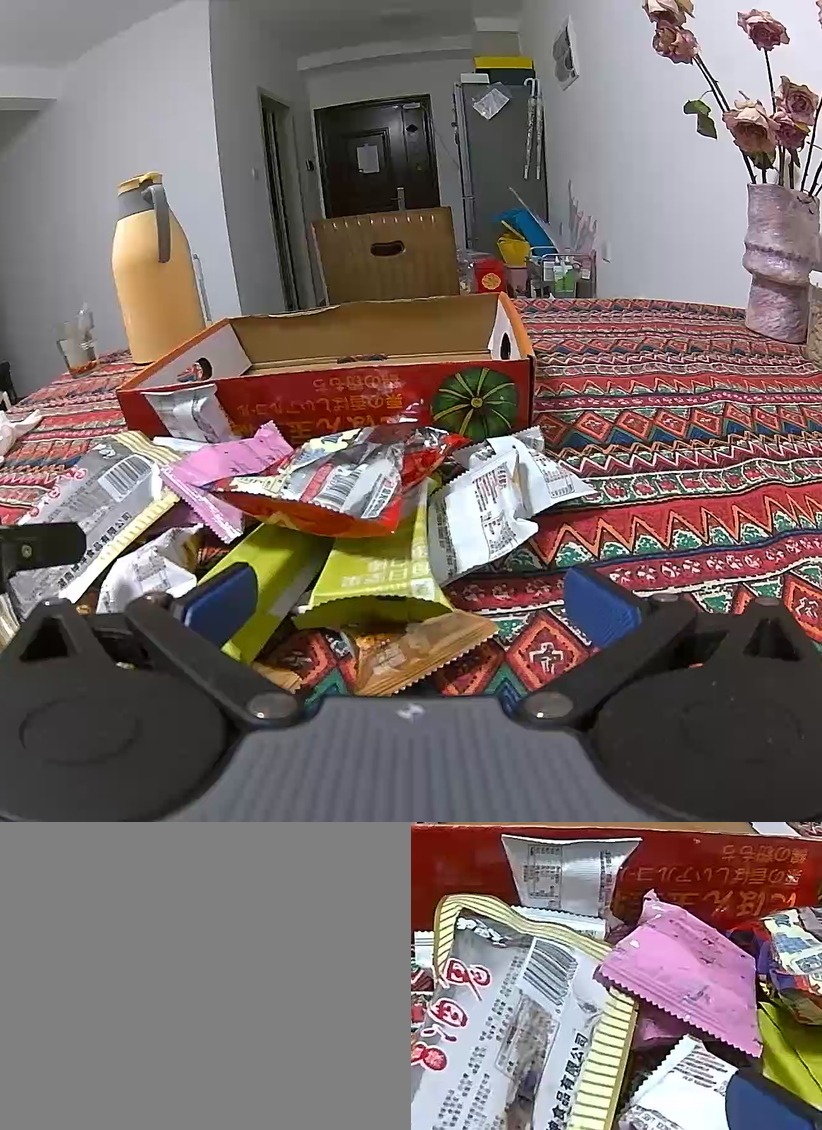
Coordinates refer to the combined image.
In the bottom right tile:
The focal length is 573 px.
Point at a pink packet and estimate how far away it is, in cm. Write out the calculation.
Position in the image: (684, 981)
Edges: (624, 936), (757, 1003)
Span in the image = sqrt((757 - 624)**2 + (1003 - 936)**2) = 149 px
Actual span ~ 6.6 cm
Depth = focal length * actual span / span in the image = 573 * 6.6 / 149 = 25.4 cm
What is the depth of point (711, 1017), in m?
0.229
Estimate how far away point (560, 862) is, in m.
0.260
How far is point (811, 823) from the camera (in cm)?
42.4
